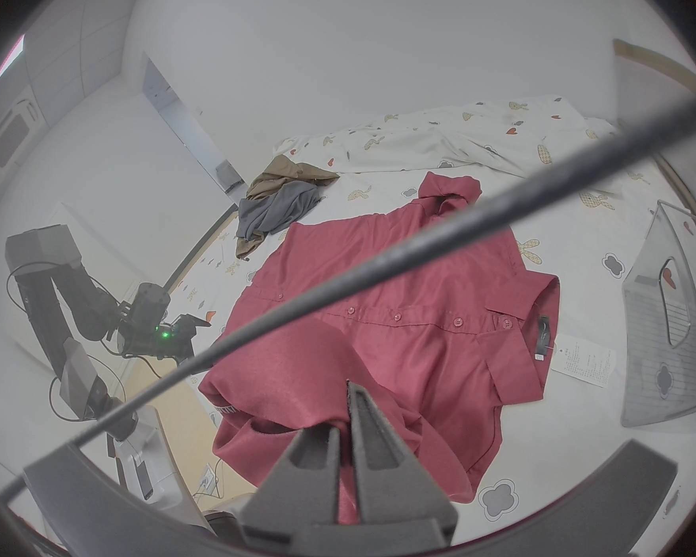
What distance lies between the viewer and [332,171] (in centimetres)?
85.3

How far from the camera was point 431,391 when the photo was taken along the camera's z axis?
8.12 inches

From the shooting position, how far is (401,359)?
0.801 ft

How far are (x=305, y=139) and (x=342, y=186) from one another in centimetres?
71.5

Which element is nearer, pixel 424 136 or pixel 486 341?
pixel 486 341

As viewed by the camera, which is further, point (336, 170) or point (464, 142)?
point (336, 170)

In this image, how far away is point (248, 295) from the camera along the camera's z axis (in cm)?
51.8

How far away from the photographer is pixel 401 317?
286mm

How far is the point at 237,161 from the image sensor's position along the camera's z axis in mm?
1869

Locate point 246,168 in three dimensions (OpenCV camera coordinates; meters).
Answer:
(-1.064, -1.169, 1.890)

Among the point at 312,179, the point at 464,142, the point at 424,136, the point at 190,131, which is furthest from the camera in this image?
the point at 190,131

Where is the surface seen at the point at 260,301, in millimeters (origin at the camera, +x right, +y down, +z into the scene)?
(-214, 56, 478)

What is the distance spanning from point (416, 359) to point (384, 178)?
0.570 metres

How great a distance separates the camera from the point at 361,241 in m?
0.448

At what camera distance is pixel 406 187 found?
531mm

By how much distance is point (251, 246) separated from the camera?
0.707m

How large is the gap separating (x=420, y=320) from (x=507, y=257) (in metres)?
0.175

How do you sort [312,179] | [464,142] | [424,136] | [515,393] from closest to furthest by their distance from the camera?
[515,393] < [464,142] < [424,136] < [312,179]

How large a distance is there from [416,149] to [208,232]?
3.282 metres

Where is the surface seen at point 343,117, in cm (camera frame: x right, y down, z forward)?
(-2.5, -94.4, 103.1)

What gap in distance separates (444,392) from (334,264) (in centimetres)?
32.1

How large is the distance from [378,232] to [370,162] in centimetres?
42.0

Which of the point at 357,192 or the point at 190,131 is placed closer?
the point at 357,192
